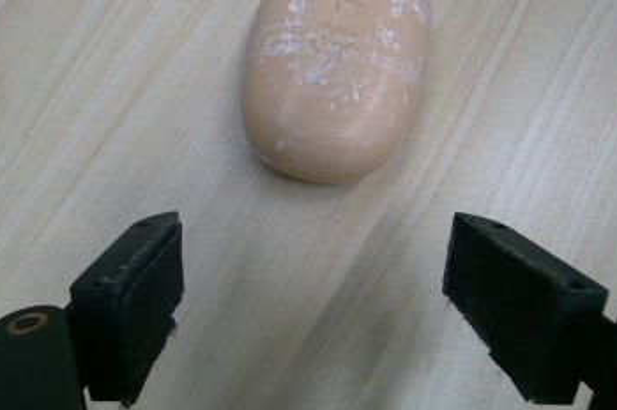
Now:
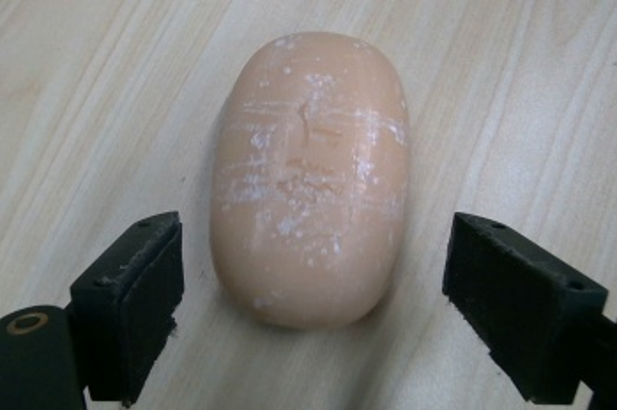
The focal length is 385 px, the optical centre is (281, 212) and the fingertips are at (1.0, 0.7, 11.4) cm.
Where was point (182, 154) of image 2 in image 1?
[220, 40]
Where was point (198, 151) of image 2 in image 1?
[235, 37]
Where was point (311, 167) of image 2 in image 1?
[340, 29]
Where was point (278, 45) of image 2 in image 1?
out of view
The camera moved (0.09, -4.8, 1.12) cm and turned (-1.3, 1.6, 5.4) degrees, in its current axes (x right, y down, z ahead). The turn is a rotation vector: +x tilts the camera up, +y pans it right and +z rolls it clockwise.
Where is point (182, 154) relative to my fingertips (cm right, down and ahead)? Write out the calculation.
Match in image 1: (220, 40)
Lens distortion: small
Without the rotation = (220, 40) rotated by (1.3, -1.6, -5.4) degrees = (192, 36)
Shift in y = 36 - 154 = -118 px
Pixels from centre = 36 - 212 = -176 px
Depth = (focal length * move down - pixels from centre * move ahead) / shift = (385 * (-4.8) - (-176) * 1.12) / (-118) = (-1848 - (-197.12)) / (-118) = -1650.88 / (-118) = 14.0 cm
Right of the camera = (x - centre x) * depth / focal length = (182 - 281) * 14.0 / 385 = -3.6 cm
Down from the camera = (y - centre y) * depth / focal length = (154 - 212) * 14.0 / 385 = -2.1 cm
Offset = (right, down, depth) - fingertips = (-3.6, -2.1, 14.0) - (1.0, 0.7, 11.4) = (-4.6, -2.8, 2.6) cm
If I closed now, would that point be between the fingertips? no
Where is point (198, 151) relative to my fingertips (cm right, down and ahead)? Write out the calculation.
Match in image 1: (235, 37)
Lens distortion: small
Without the rotation = (235, 37) rotated by (1.3, -1.6, -5.4) degrees = (207, 31)
Shift in y = 31 - 151 = -120 px
Pixels from centre = 31 - 212 = -181 px
Depth = (focal length * move down - pixels from centre * move ahead) / shift = (385 * (-4.8) - (-181) * 1.12) / (-120) = (-1848 - (-202.72)) / (-120) = -1645.28 / (-120) = 13.7 cm
Right of the camera = (x - centre x) * depth / focal length = (198 - 281) * 13.7 / 385 = -3.0 cm
Down from the camera = (y - centre y) * depth / focal length = (151 - 212) * 13.7 / 385 = -2.2 cm
Offset = (right, down, depth) - fingertips = (-3.0, -2.2, 13.7) - (1.0, 0.7, 11.4) = (-4.0, -2.9, 2.3) cm
If I closed now, would that point be between the fingertips? no
